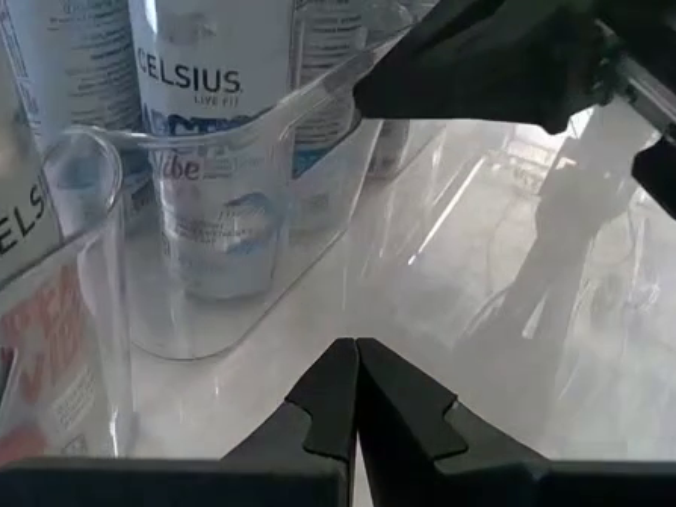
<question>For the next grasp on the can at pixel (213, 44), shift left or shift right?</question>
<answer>left</answer>
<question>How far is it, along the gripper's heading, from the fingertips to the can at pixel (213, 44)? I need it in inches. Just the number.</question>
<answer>2.1</answer>
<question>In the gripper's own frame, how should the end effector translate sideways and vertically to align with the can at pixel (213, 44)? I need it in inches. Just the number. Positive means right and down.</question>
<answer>(-1.5, -2.7)</answer>
